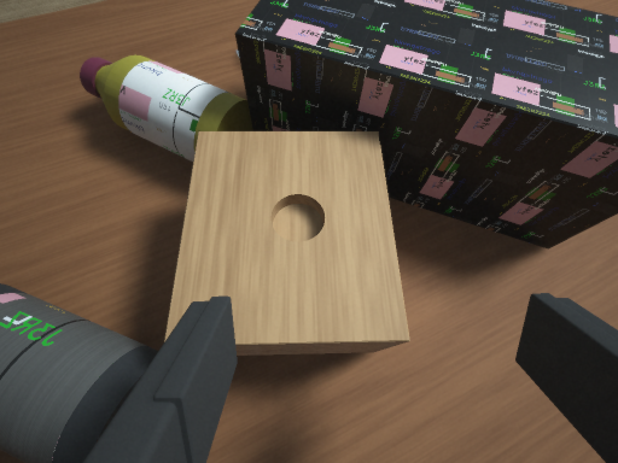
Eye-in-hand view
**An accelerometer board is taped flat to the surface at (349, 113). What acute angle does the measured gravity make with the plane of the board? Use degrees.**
0°.

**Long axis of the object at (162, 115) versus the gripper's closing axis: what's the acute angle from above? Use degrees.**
28°.

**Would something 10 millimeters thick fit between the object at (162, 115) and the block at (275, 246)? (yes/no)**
No.

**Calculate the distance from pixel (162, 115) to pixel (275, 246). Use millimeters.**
136 millimeters.

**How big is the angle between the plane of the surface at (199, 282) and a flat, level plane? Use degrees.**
0°.

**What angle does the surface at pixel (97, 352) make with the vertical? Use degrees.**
44°.

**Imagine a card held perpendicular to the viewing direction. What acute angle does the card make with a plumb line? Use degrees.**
65°.

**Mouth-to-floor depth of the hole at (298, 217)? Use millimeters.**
10 millimeters.

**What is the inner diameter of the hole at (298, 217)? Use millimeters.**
27 millimeters.

